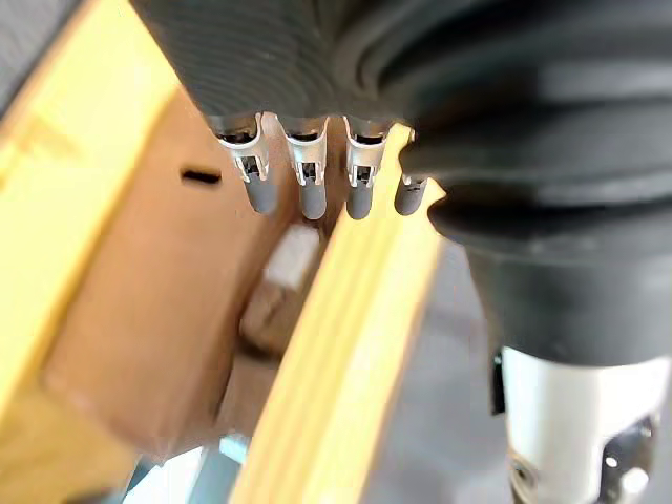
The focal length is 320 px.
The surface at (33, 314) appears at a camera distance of 443 millimeters.
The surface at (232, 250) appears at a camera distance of 417 millimeters.
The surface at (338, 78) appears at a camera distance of 67 millimeters.
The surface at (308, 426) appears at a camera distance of 186 millimeters.
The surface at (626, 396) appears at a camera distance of 45 millimeters.
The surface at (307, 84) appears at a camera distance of 73 millimeters.
